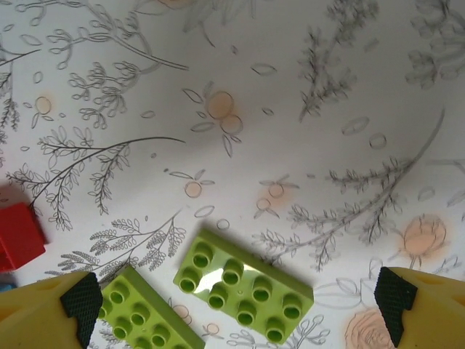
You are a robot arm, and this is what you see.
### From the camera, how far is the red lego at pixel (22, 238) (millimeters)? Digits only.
152

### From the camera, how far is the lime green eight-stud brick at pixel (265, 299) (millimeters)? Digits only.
132

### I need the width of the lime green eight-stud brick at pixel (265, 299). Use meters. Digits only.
0.032

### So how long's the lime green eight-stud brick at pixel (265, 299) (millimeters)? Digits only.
61

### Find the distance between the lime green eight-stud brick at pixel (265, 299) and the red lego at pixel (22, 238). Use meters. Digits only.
0.133

